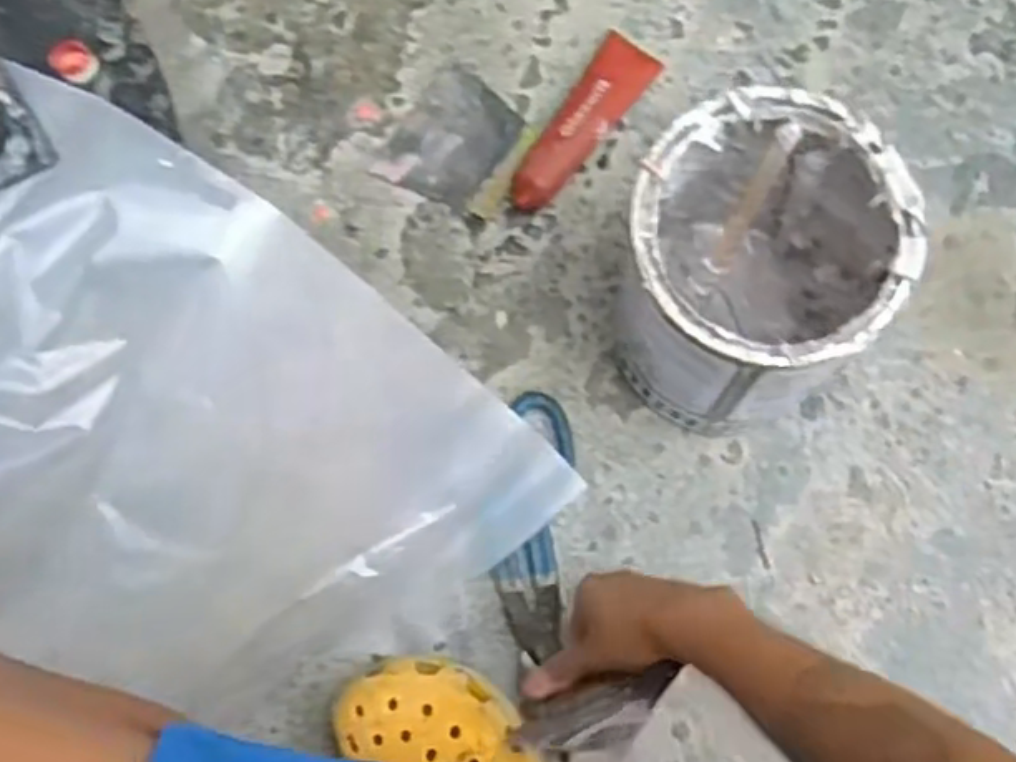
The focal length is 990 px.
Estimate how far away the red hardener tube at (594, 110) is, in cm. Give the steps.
Opposite edges: (637, 46), (522, 212)
Actual span: about 15.4 cm
Apparent span = sqrt((637 - 522)^2 + (212 - 46)^2) = 202 px
Distance from the camera = focal length * actual span / apparent span = 990 * 15.4 / 202 = 75.5 cm
